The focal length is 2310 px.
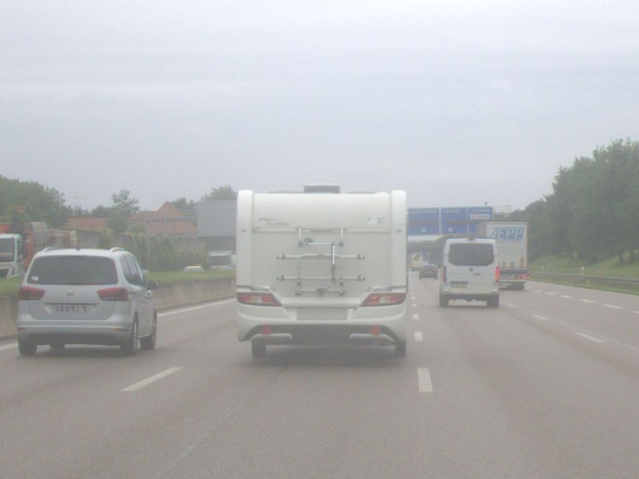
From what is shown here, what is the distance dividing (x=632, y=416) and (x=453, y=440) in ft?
12.0

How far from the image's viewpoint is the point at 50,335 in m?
34.6

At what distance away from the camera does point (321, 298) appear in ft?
104

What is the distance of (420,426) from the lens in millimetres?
20935

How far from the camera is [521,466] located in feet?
55.7

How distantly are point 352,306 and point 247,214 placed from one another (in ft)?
6.32

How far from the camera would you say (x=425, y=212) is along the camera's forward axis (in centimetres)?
3182

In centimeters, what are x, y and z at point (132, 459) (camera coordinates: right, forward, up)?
(-140, 1738, -164)

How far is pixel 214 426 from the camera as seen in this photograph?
20863mm

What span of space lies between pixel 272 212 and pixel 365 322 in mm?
1983

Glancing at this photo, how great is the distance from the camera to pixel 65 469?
54.5 feet

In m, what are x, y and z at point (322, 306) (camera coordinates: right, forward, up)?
(0.04, 31.68, -0.92)

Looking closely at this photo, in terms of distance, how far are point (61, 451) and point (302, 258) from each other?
1405 centimetres

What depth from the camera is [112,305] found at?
34.5m

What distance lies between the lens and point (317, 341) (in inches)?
1374

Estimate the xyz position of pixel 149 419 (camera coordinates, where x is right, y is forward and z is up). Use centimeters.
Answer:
(-160, 2176, -168)

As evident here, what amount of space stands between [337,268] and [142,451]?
14018 mm

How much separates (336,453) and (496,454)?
126 cm
